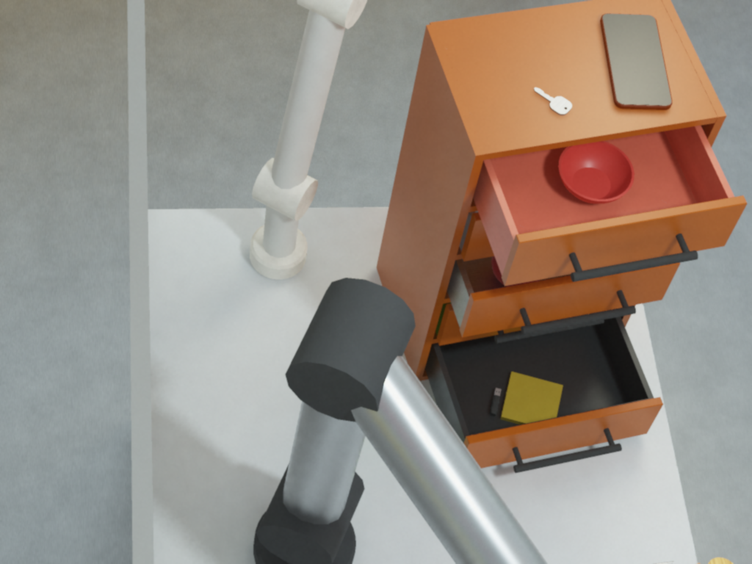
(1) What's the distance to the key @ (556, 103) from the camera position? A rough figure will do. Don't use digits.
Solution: One hundred eighty-four centimetres
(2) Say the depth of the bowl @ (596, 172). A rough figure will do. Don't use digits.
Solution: One hundred ninety-three centimetres
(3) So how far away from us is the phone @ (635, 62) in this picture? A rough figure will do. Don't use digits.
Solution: One hundred eighty-nine centimetres
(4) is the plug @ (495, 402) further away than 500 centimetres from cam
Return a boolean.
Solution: False
